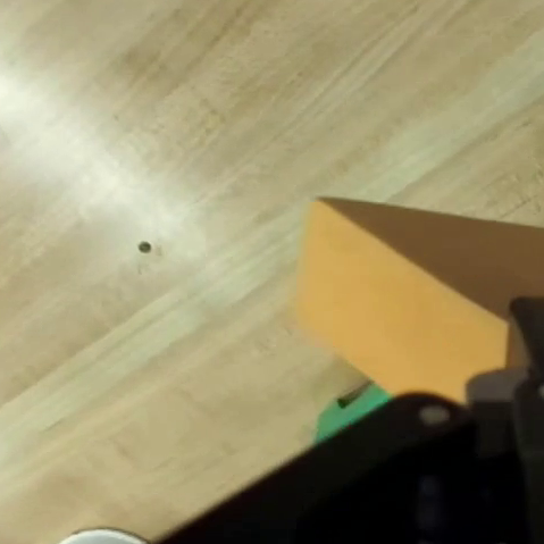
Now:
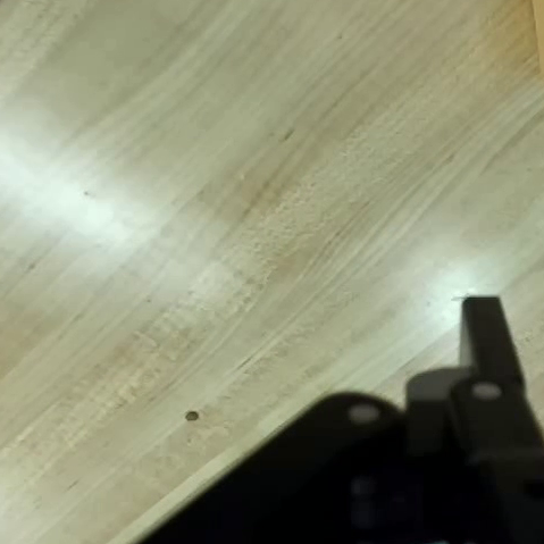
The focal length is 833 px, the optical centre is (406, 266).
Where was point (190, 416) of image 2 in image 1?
[143, 247]
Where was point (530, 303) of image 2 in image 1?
[478, 175]
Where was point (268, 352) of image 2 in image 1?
[224, 190]
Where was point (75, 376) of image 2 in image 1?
[38, 188]
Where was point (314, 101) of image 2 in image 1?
out of view
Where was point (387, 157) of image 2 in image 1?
[355, 0]
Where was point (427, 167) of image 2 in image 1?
[392, 16]
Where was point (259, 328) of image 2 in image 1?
[217, 163]
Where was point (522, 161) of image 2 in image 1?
[483, 23]
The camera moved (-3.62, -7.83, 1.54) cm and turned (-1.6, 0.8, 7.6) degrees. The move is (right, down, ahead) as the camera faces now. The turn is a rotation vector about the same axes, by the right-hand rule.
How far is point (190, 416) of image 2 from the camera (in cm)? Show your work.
Match in image 1: (143, 247)
Lens distortion: small
Corrected for the turn = (143, 247) rotated by (1.6, -0.8, -7.6) degrees = (128, 260)
Parallax in y = 260 - 416 = -156 px
Pixels from centre = 260 - 266 = -6 px
Depth = (focal length × move down - pixels from centre × move ahead) / parallax = (833 × (-7.83) - (-6) × 1.54) / (-156) = (-6522.39 - (-9.24)) / (-156) = -6513.15 / (-156) = 41.8 cm
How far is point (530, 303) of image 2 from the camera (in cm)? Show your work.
Match in image 1: (478, 175)
Lens distortion: small
Corrected for the turn = (478, 175) rotated by (1.6, -0.8, -7.6) degrees = (452, 144)
Parallax in y = 144 - 303 = -159 px
Pixels from centre = 144 - 266 = -122 px
Depth = (focal length × move down - pixels from centre × move ahead) / parallax = (833 × (-7.83) - (-122) × 1.54) / (-159) = (-6522.39 - (-187.88)) / (-159) = -6334.51 / (-159) = 39.8 cm
